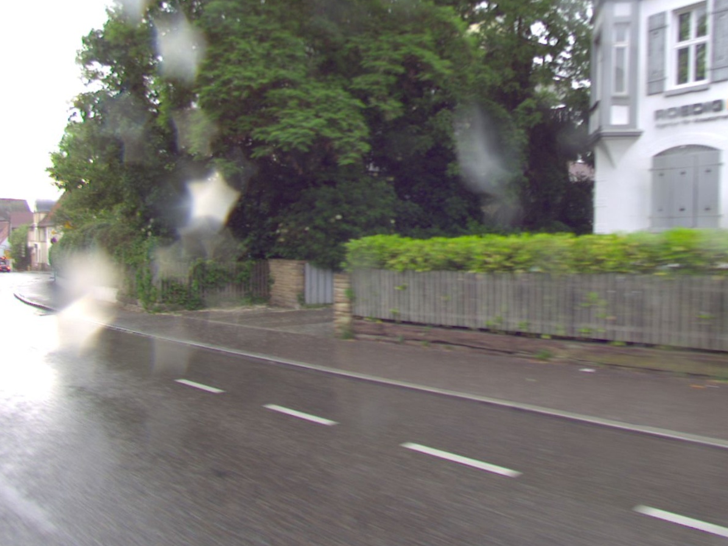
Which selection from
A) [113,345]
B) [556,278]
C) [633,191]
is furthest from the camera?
[113,345]

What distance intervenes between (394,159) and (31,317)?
451 inches

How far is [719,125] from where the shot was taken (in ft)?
44.1

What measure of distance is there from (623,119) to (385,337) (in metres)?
9.70

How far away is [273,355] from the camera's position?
57.3 feet

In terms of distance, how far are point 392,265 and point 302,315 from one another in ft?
19.1

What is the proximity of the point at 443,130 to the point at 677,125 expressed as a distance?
329 inches

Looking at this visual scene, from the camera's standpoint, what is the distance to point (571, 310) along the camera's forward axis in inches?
299

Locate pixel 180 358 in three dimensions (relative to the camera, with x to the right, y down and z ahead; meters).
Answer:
(-4.69, 2.14, 16.35)

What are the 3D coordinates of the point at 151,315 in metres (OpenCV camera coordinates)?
(-5.32, 1.02, 16.05)

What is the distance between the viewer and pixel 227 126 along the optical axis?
1387cm

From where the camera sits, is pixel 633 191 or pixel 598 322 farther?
pixel 633 191

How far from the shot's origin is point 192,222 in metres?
18.5

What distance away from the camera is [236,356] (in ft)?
56.5

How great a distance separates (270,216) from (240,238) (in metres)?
1.05

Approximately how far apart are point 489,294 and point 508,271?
0.43 meters

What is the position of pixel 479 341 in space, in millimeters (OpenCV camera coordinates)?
(1635, 937, 8479)

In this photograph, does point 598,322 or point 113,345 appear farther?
point 113,345

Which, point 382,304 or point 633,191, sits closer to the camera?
point 382,304

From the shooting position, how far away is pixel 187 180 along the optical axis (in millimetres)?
17649

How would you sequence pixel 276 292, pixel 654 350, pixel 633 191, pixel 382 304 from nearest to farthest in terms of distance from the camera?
pixel 654 350, pixel 382 304, pixel 633 191, pixel 276 292

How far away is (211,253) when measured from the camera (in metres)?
18.3

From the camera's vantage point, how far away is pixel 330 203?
16.0m
